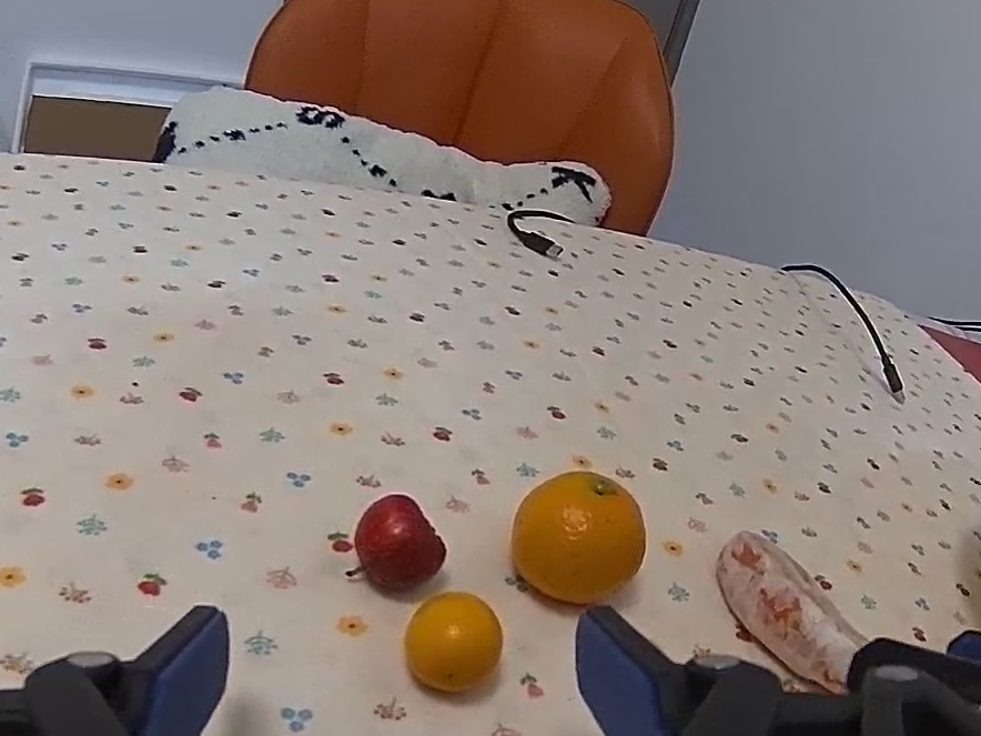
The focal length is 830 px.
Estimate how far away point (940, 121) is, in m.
1.026
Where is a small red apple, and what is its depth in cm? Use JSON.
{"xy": [401, 541], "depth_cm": 21.5}
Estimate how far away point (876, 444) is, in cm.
38.8
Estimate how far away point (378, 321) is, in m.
0.354
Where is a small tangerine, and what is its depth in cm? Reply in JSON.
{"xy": [454, 641], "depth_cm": 19.1}
